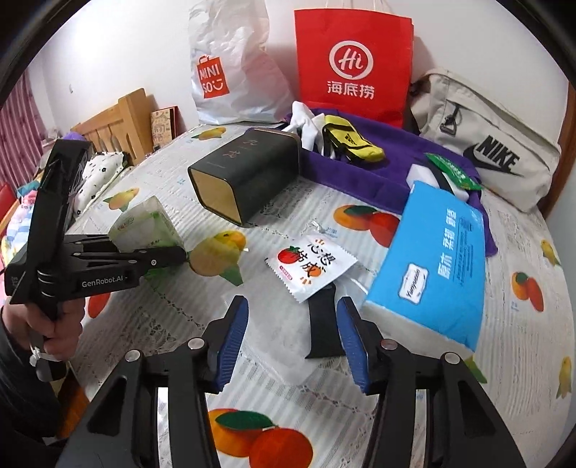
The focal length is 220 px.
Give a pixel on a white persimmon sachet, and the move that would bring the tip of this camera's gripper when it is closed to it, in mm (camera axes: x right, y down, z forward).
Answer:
[310, 266], offset (13, -18, 58)

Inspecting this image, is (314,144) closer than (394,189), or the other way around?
(394,189)

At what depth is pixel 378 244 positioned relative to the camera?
0.715 ft

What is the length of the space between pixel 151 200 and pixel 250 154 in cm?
11.4

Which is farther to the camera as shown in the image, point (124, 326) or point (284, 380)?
point (124, 326)

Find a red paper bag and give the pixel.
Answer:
(353, 65)

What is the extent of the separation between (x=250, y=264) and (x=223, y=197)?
0.247 ft

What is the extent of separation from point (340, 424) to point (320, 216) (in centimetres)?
20.4

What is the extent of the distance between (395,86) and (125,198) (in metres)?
0.53

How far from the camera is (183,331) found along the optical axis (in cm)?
16.2

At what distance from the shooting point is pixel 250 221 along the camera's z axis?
0.24 m

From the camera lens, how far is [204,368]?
62 mm

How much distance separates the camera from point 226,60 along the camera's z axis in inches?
11.96

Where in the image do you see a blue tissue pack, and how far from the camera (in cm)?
(432, 259), 13.1 cm

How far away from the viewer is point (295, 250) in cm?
20.4

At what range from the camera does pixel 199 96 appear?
404mm

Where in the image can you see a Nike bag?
(497, 144)

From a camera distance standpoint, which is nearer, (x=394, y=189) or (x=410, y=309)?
(x=410, y=309)

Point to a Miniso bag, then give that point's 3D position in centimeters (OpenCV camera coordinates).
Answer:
(230, 72), at (-12.1, -33.7, 32.4)

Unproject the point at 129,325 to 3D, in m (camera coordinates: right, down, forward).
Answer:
(-0.158, 0.078, 0.161)

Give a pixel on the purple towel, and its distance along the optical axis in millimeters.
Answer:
(360,173), 241 millimeters

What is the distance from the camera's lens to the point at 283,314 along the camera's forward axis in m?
0.17

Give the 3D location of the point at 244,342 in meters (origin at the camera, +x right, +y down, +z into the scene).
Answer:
(-0.037, 0.076, 0.157)
